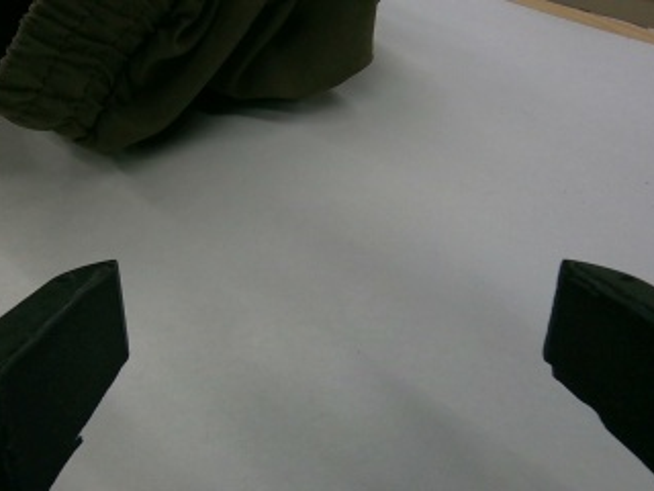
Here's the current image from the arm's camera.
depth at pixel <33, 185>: 16.1cm
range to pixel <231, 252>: 15.2cm
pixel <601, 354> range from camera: 7.5cm
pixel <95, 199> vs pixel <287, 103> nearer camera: Pixel <95, 199>
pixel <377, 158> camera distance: 19.7cm
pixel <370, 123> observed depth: 21.5cm
